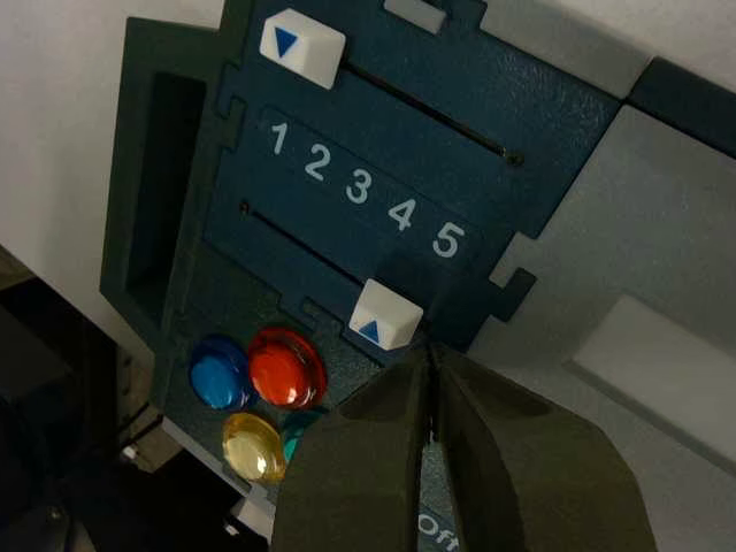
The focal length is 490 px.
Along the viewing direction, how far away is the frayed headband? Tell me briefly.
I can't find the frayed headband in this picture.
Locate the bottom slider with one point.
(x=385, y=315)
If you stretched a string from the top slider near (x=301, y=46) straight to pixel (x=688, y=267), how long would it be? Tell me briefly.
~4.2 inches
